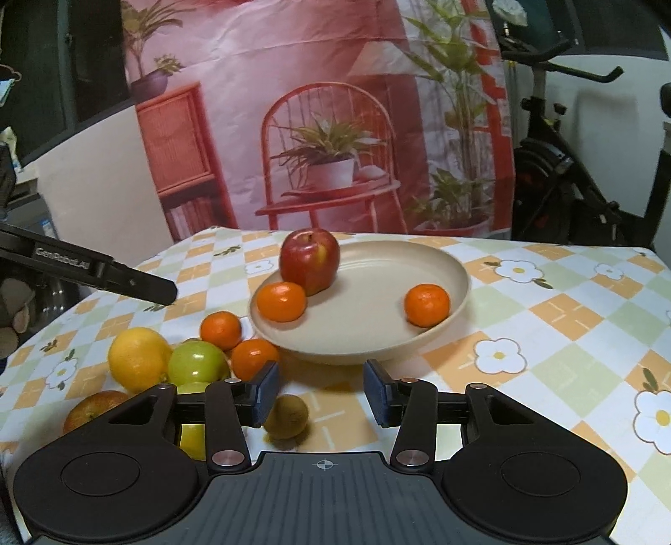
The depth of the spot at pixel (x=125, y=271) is 180 millimetres.
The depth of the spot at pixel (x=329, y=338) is 250 millimetres.
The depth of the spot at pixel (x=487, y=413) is 68 millimetres.
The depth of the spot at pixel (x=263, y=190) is 884 millimetres.
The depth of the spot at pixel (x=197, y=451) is 129 millimetres.
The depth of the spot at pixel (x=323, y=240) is 297 millimetres.
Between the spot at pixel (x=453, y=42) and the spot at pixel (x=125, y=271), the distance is 1166 millimetres.
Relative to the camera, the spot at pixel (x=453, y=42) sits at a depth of 740 millimetres.
